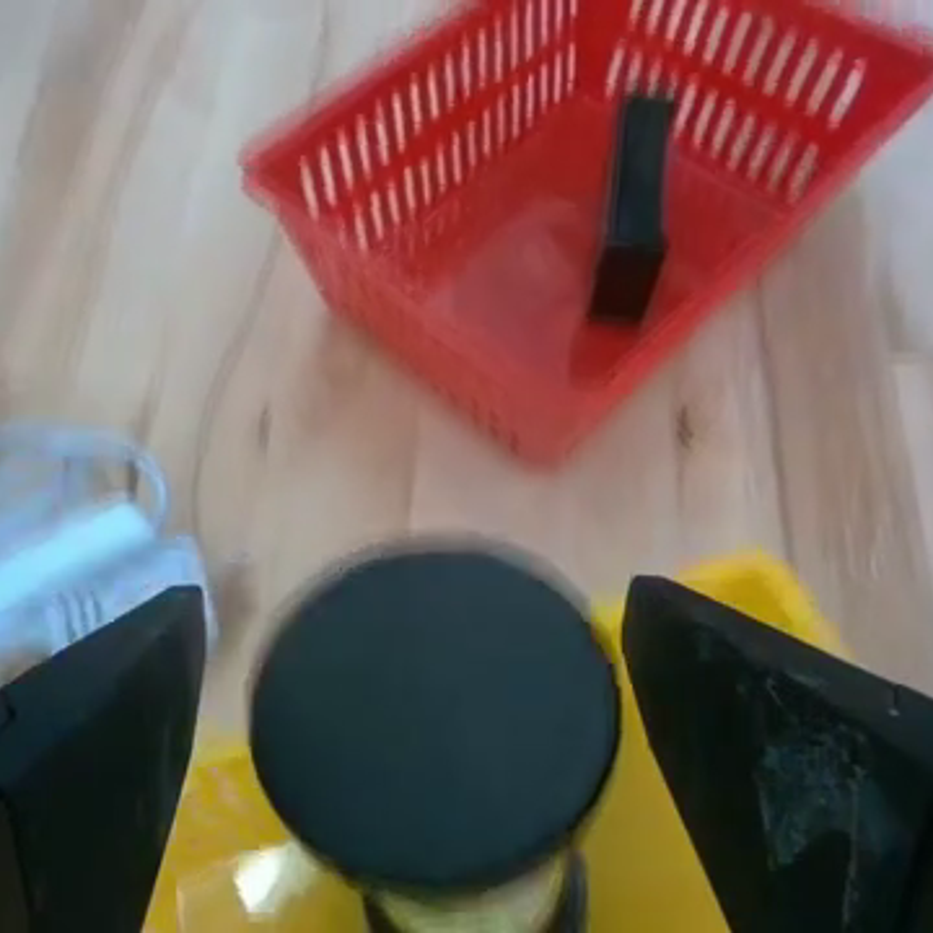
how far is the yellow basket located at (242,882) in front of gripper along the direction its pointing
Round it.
2 inches
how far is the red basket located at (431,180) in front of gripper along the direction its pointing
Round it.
7 inches
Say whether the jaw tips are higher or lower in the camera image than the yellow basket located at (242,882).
higher
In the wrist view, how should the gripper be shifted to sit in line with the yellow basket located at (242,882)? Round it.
left 1 inch, down 4 inches
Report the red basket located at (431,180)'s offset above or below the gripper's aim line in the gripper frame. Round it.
up 2 inches
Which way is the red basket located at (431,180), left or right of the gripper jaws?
right
